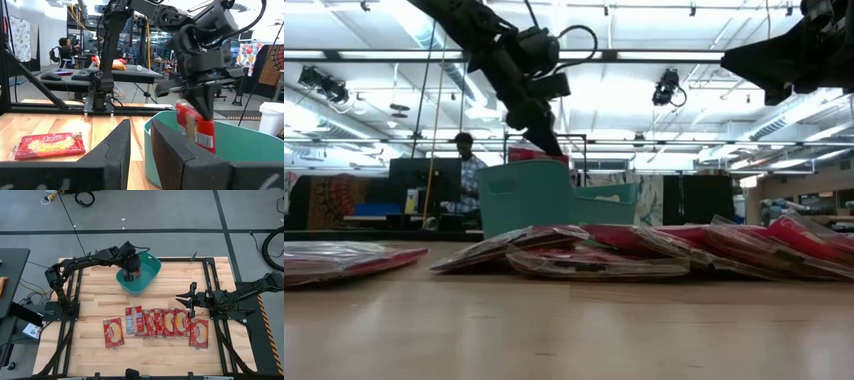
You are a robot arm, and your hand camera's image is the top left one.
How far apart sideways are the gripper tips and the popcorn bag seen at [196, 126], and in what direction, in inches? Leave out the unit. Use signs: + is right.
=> 5.4
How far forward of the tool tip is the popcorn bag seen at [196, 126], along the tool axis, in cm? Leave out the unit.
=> 21.3
